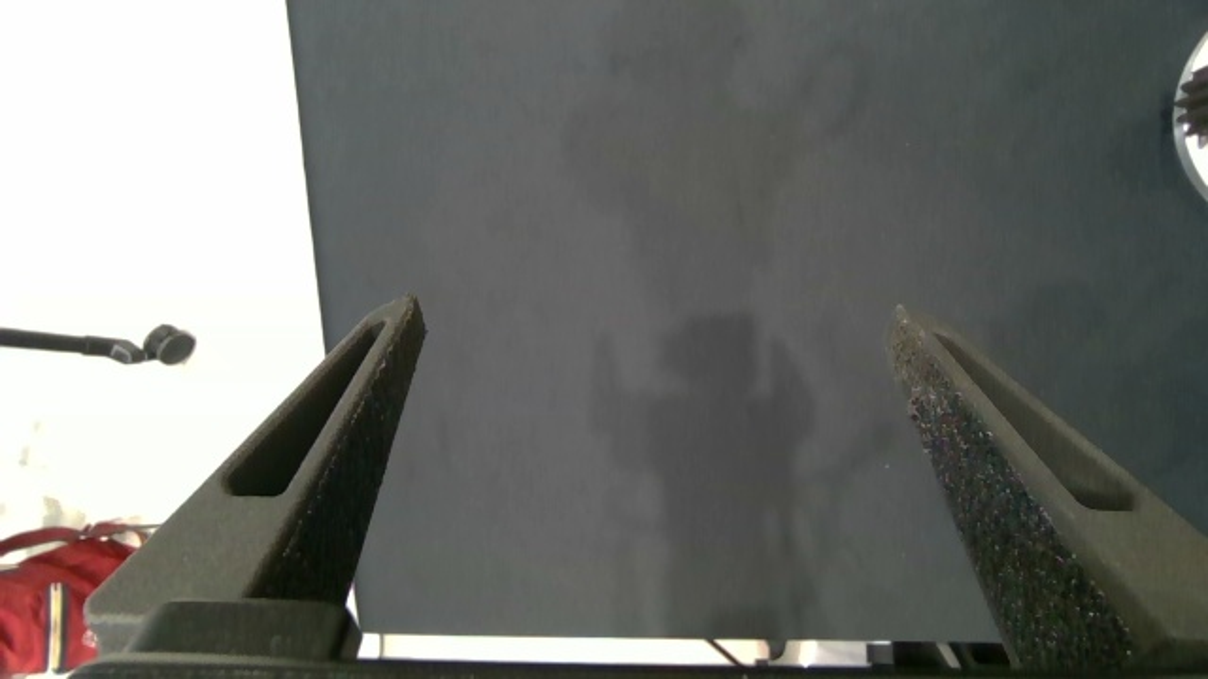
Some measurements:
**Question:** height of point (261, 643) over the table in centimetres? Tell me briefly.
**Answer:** Its height is 32.1 centimetres.

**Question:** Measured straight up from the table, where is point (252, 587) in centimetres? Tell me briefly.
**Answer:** It's 31.5 centimetres up.

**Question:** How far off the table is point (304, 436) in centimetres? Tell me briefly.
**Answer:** Its height is 29.3 centimetres.

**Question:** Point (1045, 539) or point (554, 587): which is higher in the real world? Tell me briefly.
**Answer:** It's point (1045, 539).

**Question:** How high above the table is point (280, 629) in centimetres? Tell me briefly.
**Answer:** Its height is 31.9 centimetres.

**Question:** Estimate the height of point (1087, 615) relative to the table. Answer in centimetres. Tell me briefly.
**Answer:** Its height is 30.2 centimetres.

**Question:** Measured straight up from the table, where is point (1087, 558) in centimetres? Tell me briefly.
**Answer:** It's 30.1 centimetres up.

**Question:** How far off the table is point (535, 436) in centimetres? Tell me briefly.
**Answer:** Its height is 0.0 centimetres.

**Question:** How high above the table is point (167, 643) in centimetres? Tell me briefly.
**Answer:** Its height is 32.3 centimetres.

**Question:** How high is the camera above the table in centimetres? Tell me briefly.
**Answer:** It's 37.3 centimetres up.

